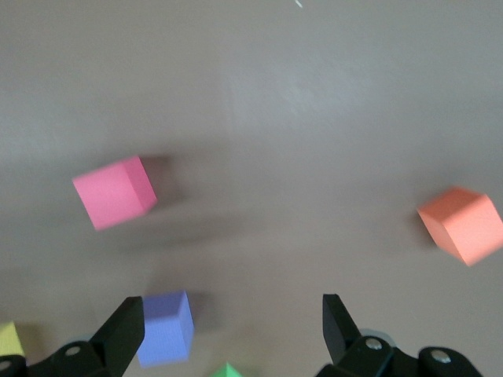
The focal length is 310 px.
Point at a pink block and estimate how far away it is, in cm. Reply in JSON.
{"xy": [115, 192], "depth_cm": 32.6}
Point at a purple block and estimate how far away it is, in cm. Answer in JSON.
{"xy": [167, 343], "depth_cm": 36.6}
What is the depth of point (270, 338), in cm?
44.2
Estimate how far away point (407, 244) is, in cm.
42.0
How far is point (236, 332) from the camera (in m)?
0.437
